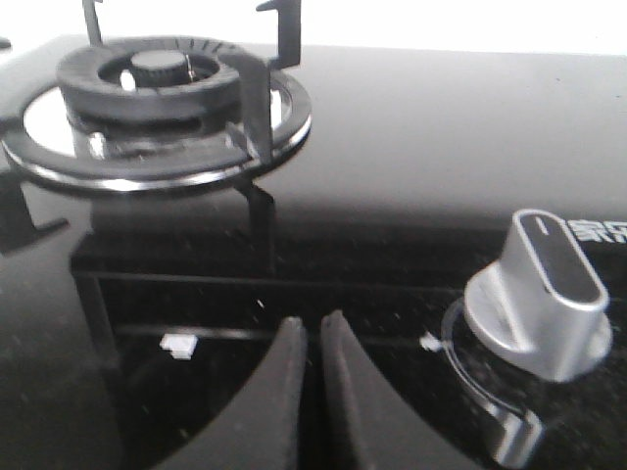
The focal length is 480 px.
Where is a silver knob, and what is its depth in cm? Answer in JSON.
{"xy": [536, 304], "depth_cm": 13.8}
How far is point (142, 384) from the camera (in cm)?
15.2
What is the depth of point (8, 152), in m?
0.269
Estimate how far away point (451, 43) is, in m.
0.560
